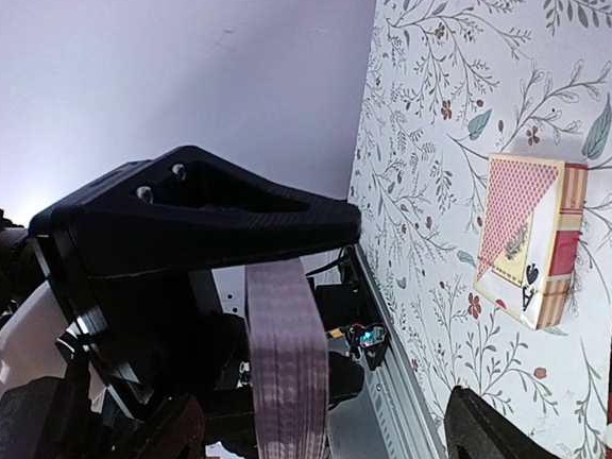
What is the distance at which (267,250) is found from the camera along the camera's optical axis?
0.095 meters

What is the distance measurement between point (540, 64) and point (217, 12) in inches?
17.87

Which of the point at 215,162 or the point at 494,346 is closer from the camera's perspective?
the point at 215,162

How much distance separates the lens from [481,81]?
0.752ft

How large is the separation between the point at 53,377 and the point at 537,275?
209 mm

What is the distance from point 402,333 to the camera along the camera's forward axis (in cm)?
38.3

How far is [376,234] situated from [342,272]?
12.4cm

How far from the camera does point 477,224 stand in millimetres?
249

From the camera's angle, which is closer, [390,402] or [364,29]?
[390,402]

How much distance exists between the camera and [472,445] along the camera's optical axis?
0.073m

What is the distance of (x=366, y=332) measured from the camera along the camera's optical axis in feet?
1.465

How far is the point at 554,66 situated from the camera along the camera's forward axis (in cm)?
15.7

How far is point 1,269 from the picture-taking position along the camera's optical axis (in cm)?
12.8

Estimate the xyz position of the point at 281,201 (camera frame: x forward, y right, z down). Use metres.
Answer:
(0.113, -0.008, -0.009)

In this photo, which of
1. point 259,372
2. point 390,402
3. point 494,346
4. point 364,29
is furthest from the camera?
point 364,29

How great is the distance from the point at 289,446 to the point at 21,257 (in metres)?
0.145

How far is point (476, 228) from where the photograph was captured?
0.822 feet

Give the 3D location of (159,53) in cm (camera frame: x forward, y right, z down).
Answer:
(47.9, -22.4, -26.7)

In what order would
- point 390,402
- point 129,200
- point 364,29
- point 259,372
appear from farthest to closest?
point 364,29 → point 390,402 → point 129,200 → point 259,372

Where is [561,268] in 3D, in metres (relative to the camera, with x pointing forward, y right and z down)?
(0.155, 0.132, 0.020)

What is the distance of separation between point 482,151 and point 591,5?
0.434ft

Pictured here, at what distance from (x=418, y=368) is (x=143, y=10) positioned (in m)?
0.595

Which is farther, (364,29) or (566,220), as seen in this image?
(364,29)
